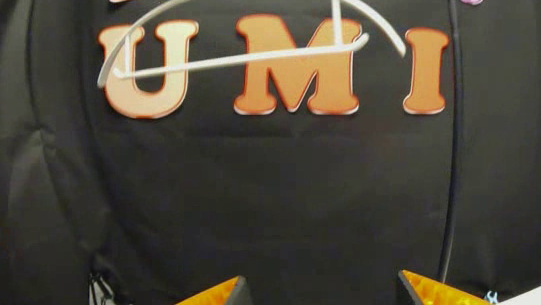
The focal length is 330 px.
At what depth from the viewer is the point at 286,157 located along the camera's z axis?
0.97m

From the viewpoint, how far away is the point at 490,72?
0.94 metres

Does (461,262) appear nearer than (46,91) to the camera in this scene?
No

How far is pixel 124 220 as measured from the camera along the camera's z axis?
103.2 cm

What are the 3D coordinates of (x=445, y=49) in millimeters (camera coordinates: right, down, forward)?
(588, -395, 915)

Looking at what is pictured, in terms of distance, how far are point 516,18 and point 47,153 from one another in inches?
72.22

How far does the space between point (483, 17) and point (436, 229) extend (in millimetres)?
932

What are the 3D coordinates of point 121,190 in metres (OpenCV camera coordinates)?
(-0.506, 0.151, 0.996)

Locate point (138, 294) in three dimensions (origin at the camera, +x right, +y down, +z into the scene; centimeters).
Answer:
(-54.2, 64.1, 108.7)

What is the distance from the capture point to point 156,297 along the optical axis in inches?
44.11

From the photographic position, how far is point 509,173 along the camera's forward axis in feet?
3.32

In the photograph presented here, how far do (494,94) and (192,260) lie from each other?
4.232 feet

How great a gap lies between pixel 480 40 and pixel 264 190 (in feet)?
3.22

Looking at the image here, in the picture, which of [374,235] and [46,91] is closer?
[46,91]

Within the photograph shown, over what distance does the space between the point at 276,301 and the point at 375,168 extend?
0.66 meters

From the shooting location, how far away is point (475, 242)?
105.6 cm

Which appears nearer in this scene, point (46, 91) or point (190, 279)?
point (46, 91)

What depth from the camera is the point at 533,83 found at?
0.95m

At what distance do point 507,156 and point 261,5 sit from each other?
110.4cm

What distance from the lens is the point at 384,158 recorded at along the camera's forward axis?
3.203ft

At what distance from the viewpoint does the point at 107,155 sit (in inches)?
37.75
